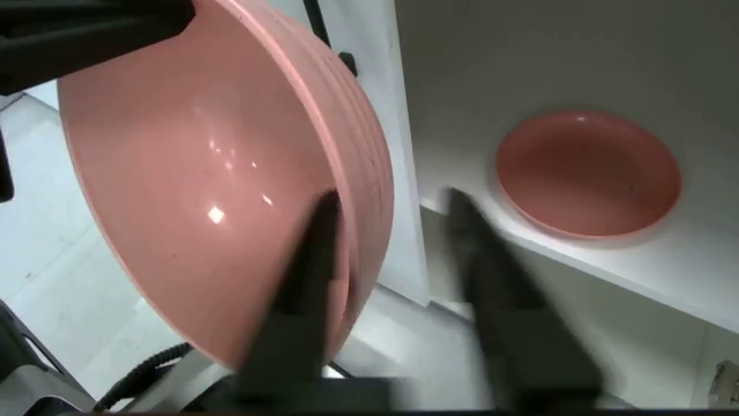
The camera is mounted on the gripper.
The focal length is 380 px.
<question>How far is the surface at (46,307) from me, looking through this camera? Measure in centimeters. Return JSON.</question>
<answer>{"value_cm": 100.3}</answer>
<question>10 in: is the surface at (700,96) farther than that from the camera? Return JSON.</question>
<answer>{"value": true}</answer>
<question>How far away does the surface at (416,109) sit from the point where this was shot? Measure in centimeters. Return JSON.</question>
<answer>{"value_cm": 50.4}</answer>
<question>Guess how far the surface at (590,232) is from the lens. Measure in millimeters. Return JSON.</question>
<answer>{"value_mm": 360}</answer>
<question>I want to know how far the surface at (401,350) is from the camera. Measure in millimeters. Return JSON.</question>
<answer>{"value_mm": 733}</answer>
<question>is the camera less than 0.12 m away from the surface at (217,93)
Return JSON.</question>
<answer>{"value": false}</answer>
